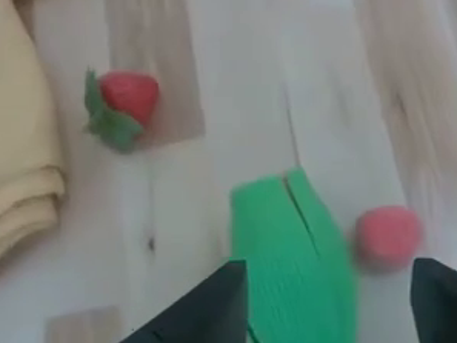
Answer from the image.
[request] Tell me the width of the red strawberry @ (130,88) in the real world.
[reply] about 2.7 cm
